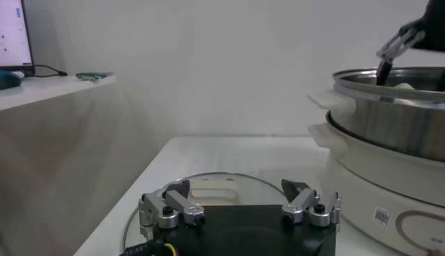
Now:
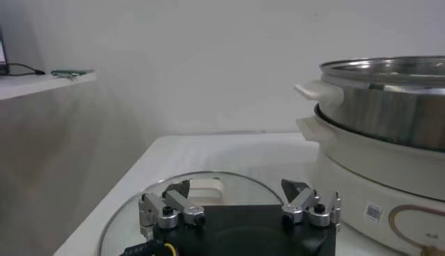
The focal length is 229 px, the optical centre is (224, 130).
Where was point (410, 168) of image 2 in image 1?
[418, 177]
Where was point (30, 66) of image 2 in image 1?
[53, 67]
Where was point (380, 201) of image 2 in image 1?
[388, 206]
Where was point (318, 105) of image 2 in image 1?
[329, 113]
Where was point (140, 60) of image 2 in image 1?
[156, 64]
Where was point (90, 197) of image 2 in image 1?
[103, 194]
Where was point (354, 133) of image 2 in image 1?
[365, 142]
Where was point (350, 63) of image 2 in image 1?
[362, 72]
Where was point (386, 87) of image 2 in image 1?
[396, 100]
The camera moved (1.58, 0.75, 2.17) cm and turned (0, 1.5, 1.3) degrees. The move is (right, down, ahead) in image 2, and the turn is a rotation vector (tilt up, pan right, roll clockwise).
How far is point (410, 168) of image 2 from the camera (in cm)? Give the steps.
In image 1: (418, 177)
Lens distortion: small
Corrected for the turn = (418, 177) rotated by (0, -1.5, -1.3) degrees = (409, 172)
Parallax in y = 172 - 168 = 4 px, too small to triangulate
Depth ≈ 23.9 cm
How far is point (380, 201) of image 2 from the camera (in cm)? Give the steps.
In image 1: (388, 206)
Lens distortion: small
Corrected for the turn = (388, 206) rotated by (0, -1.5, -1.3) degrees = (381, 201)
Parallax in x = 381 - 380 = 1 px, too small to triangulate
Depth ≈ 27.1 cm
